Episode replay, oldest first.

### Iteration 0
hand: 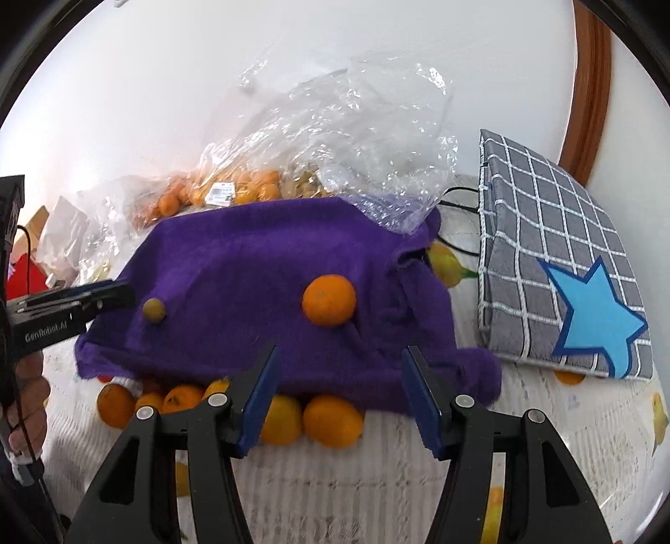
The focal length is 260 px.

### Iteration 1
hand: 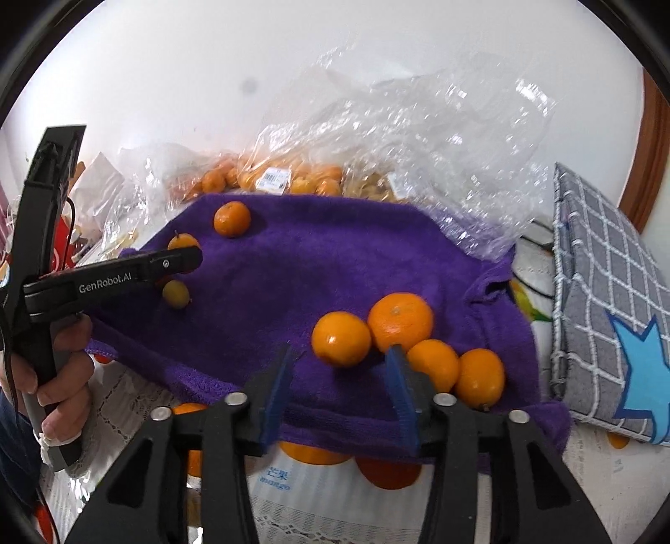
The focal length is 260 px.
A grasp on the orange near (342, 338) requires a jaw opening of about 0.034m.
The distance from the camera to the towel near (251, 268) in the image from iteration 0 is 0.254m.
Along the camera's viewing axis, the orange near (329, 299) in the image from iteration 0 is 0.183m out.
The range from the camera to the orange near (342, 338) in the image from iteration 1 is 0.139m.
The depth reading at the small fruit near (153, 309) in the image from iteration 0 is 0.203m.
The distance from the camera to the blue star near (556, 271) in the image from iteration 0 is 0.196m.
